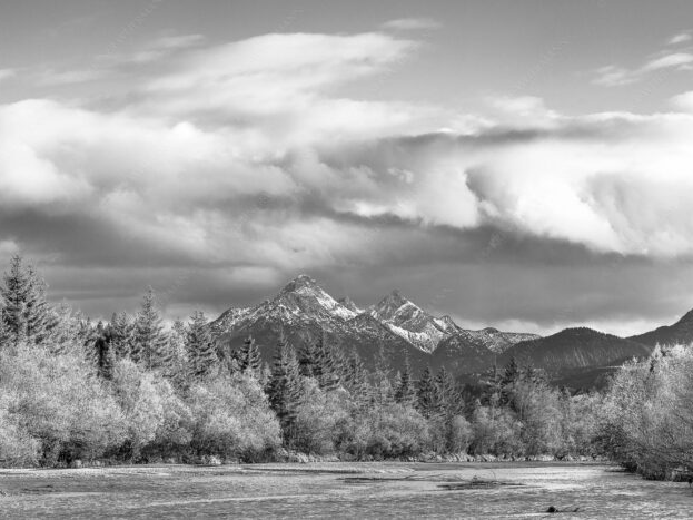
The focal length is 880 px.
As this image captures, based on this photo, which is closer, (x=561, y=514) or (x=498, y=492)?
(x=561, y=514)

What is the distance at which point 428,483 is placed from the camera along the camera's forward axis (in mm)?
79068

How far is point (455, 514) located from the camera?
149 ft

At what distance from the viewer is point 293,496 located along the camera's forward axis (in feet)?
199

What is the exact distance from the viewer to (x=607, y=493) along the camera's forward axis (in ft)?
203

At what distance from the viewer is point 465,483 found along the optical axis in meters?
78.9

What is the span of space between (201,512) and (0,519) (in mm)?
10342

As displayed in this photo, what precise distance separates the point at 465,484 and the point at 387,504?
25429mm

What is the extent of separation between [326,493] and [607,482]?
96.1 ft

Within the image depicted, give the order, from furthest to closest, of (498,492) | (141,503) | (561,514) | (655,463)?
(655,463) > (498,492) > (141,503) > (561,514)

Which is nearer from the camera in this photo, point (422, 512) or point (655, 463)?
point (422, 512)

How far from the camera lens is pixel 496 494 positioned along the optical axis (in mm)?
61820

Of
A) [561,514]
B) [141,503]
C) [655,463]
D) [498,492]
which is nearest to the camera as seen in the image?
[561,514]

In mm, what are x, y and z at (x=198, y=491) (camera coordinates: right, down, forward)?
(-10864, 16986, 64806)

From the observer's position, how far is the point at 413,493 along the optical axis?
6385 cm

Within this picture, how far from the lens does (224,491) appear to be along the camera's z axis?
65182 mm

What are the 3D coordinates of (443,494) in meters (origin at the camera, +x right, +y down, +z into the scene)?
(6.83, 16.57, 62.35)

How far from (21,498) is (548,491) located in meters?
36.9

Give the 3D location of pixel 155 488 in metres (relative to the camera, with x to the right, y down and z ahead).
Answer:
(-14.85, 17.69, 68.49)

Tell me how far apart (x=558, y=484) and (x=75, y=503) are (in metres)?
42.8

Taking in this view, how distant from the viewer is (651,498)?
183 ft

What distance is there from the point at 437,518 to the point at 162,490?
29.0m

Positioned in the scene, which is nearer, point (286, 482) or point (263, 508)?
point (263, 508)
